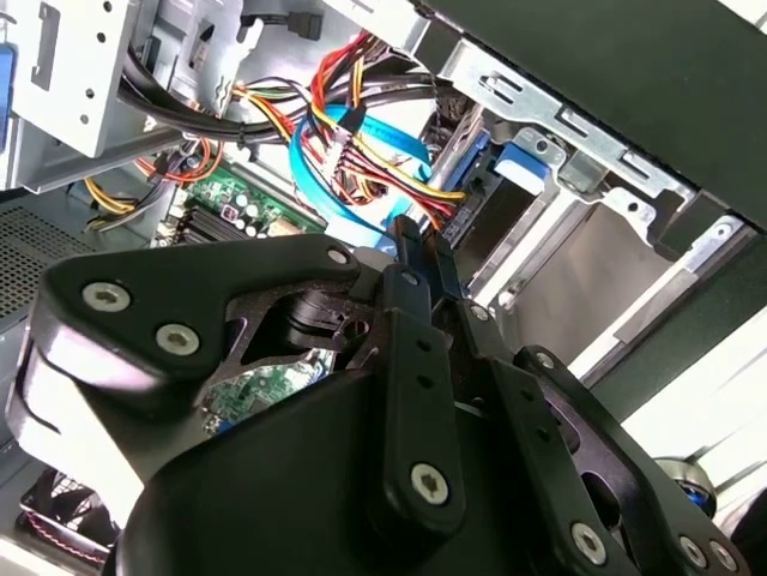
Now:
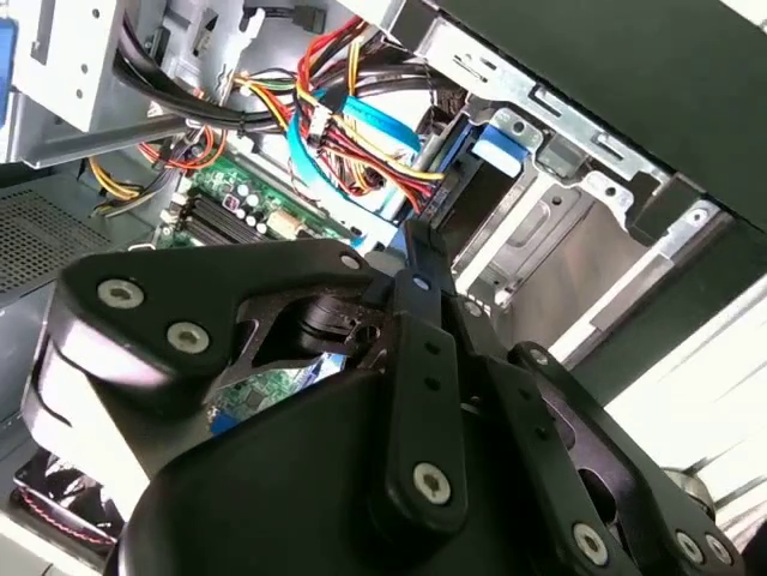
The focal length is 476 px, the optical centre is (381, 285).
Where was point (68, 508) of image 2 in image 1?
[77, 530]
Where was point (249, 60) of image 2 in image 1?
[247, 70]
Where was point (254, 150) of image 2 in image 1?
[251, 159]
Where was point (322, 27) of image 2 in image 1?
[318, 33]
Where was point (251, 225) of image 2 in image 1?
[250, 235]
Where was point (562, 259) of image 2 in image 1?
[567, 261]
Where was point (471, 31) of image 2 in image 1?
[498, 54]
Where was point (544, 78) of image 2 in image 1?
[571, 100]
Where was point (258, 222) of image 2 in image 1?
[258, 232]
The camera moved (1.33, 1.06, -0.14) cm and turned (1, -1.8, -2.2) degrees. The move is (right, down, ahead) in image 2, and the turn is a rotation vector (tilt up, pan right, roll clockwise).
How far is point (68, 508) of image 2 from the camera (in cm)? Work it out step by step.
Same point in image 1: (77, 530)
Lens distortion: small
Corrected for the turn = (77, 530) rotated by (-1, 1.8, 2.2) degrees = (86, 524)
Shift in x = 86 − 68 = 18 px
Pixels from centre = 86 − 381 = -295 px
Depth = (focal length × move right − pixels from centre × move ahead) ÷ shift = (476 × 1.33 − (-295) × (-0.14)) ÷ 18 = (633.08 − 41.3) ÷ 18 = 591.78 ÷ 18 = 32.9 cm
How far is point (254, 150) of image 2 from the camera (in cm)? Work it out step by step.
Same point in image 1: (251, 159)
Lens distortion: small
Corrected for the turn = (251, 159) rotated by (-1, 1.8, 2.2) degrees = (272, 164)
Shift in x = 272 − 254 = 18 px
Pixels from centre = 272 − 381 = -109 px
Depth = (focal length × move right − pixels from centre × move ahead) ÷ shift = (476 × 1.33 − (-109) × (-0.14)) ÷ 18 = (633.08 − 15.26) ÷ 18 = 617.82 ÷ 18 = 34.3 cm
